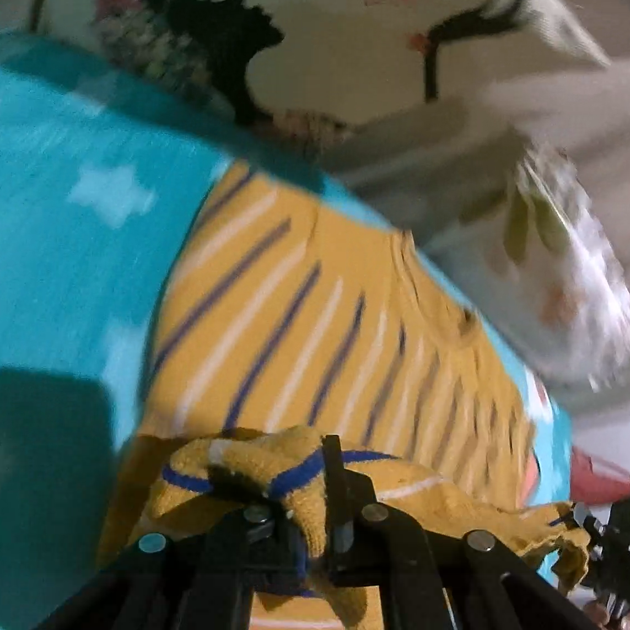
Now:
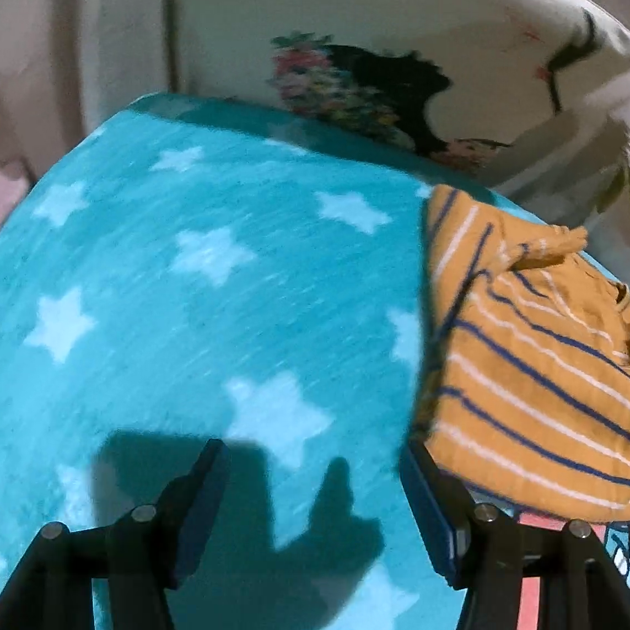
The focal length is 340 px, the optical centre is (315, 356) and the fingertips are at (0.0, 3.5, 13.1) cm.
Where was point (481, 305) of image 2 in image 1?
[224, 324]
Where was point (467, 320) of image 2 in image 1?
[190, 346]
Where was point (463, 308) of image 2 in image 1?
[195, 327]
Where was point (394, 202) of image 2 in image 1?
[173, 182]
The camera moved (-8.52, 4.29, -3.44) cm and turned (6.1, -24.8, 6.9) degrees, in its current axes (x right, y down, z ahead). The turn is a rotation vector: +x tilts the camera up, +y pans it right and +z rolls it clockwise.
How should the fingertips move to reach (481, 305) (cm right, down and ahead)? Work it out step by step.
Same point in image 1: (224, 324)
Lens distortion: too large to triangulate
Depth by eye ≈ 20.0 cm
Right of the camera ≈ 10.8 cm
Down from the camera ≈ -3.3 cm
Offset = (right, down, depth) − fingertips = (10.8, -3.3, 20.0) − (0.0, 3.5, 13.1) = (10.8, -6.8, 6.9) cm
Would closing now pinch that exact spot? no
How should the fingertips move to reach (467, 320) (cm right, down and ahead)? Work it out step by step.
Same point in image 1: (190, 346)
Lens distortion: too large to triangulate
Depth by eye ≈ 19.2 cm
Right of the camera ≈ 9.3 cm
Down from the camera ≈ -2.2 cm
Offset = (right, down, depth) − fingertips = (9.3, -2.2, 19.2) − (0.0, 3.5, 13.1) = (9.3, -5.7, 6.1) cm
Would closing now pinch that exact spot? no
